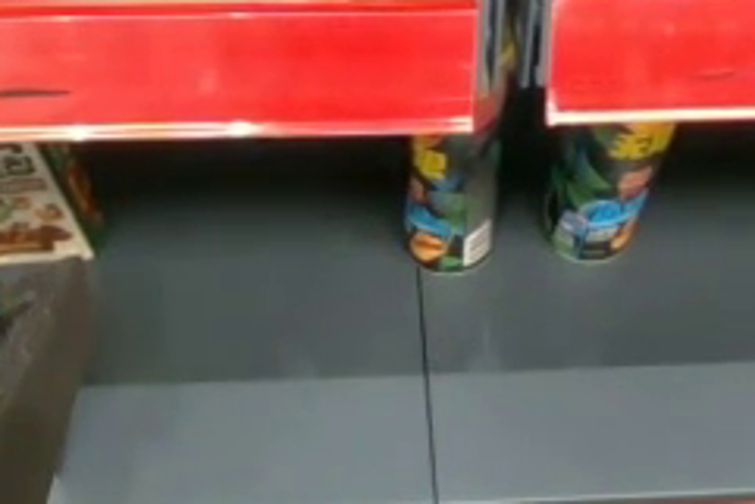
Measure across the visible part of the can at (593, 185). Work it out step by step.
Physical span ≈ 5.9 cm
Edges: (553, 177), (645, 196)
Span in pixels = √((645 − 553)² + (196 − 177)²) = 94 px
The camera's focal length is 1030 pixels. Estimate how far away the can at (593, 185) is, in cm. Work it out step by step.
Distance from the camera = focal length × physical span ÷ span in pixels = 1030 × 5.9 ÷ 94 = 64.6 cm
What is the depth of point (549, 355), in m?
0.646
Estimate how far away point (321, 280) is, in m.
0.669
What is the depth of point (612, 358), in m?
0.646
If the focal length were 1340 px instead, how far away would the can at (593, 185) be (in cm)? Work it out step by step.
Distance from the camera = focal length × physical span ÷ span in pixels = 1340 × 5.9 ÷ 94 = 84.1 cm
